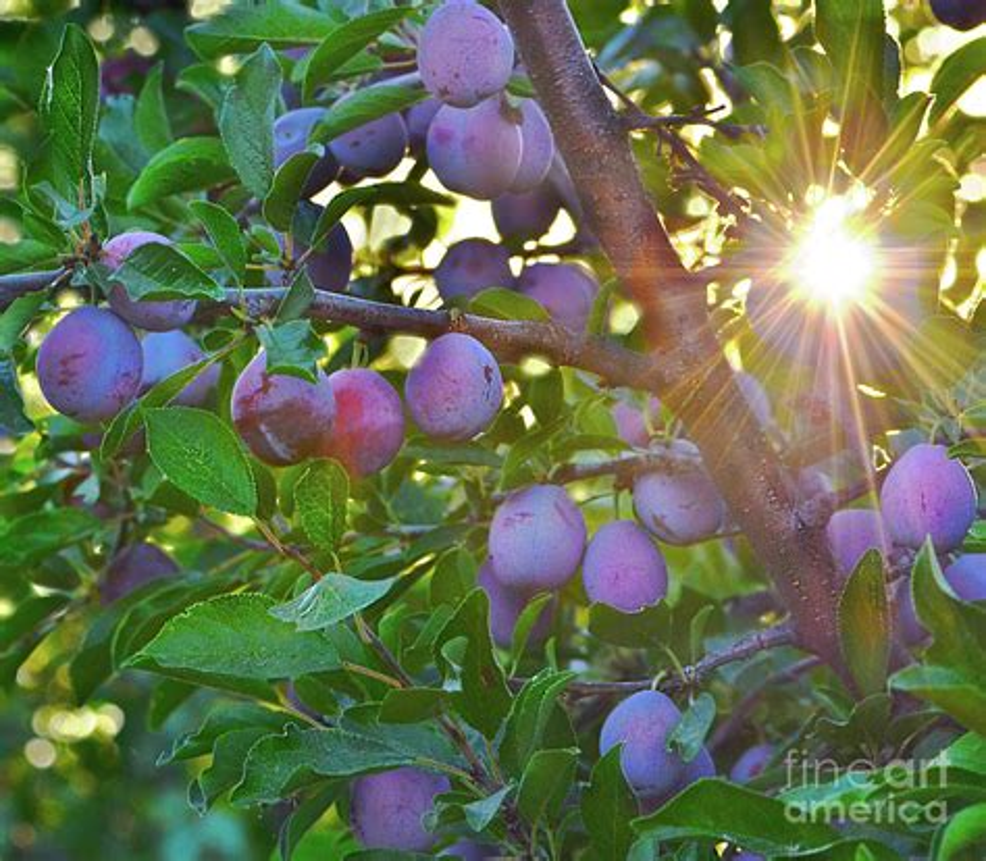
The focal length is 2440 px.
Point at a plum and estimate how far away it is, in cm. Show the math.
Location: (281, 412)
Edges: (236, 383), (321, 441)
Size in pixels = √((321 - 236)² + (441 - 383)²) = 103 px
Actual size ≈ 4.0 cm
Depth = focal length × actual size / size in pixels = 2440 × 4.0 / 103 = 94.8 cm
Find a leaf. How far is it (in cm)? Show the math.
Location: (236, 643)
Edges: (134, 656), (333, 647)
Size in pixels = √((333 - 134)² + (656 - 647)²) = 199 px
Actual size ≈ 7.4 cm
Depth = focal length × actual size / size in pixels = 2440 × 7.4 / 199 = 90.7 cm
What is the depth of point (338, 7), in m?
1.132
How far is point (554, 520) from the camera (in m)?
1.092
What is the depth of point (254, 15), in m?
1.091
